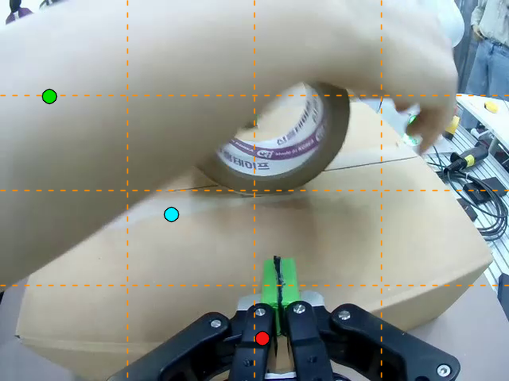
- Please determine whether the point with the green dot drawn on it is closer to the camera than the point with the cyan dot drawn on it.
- Yes
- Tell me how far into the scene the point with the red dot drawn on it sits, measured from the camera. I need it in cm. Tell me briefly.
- 8.4 cm from the camera.
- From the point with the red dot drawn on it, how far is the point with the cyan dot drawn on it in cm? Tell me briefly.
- Roughly 14.3 cm in a straight line.
